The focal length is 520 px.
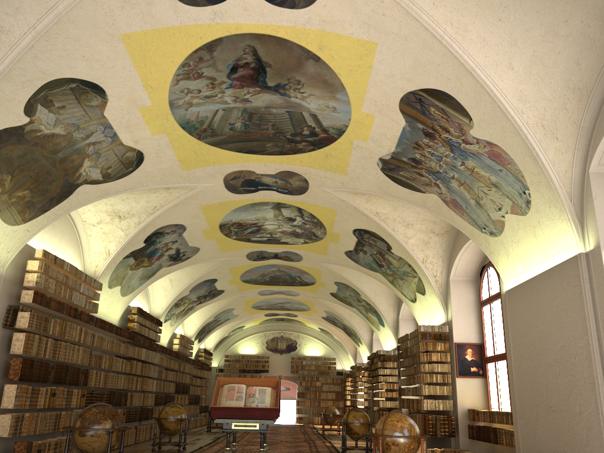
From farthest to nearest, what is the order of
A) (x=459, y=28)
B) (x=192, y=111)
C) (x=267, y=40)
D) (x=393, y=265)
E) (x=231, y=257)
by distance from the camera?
(x=231, y=257), (x=393, y=265), (x=192, y=111), (x=267, y=40), (x=459, y=28)

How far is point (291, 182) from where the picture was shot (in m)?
14.8

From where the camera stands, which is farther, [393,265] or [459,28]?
[393,265]

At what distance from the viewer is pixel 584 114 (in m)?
8.38

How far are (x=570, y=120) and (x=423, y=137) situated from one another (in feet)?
9.24

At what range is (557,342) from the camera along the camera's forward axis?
30.3ft

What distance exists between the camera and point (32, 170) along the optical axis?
34.5 feet

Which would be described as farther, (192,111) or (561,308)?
(192,111)

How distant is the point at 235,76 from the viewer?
1008 centimetres

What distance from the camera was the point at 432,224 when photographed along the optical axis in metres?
15.3

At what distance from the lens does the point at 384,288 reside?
909 inches

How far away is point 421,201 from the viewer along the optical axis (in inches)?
507

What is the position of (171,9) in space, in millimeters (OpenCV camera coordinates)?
(-2051, -3593, 8248)

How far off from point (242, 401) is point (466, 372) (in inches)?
319

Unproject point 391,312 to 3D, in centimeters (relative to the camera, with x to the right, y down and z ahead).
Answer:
(407, 341, 2366)

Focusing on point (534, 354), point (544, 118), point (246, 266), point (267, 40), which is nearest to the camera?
point (544, 118)

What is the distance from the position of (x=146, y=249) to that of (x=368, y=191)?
7782 mm

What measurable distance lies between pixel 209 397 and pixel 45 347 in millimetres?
26298

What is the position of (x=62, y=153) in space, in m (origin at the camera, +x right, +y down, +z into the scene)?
(-4.91, -1.71, 10.72)

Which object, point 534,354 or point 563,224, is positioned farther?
point 534,354

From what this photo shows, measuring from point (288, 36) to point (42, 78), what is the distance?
4.19 meters

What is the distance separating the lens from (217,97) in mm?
10712

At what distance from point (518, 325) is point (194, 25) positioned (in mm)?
8526
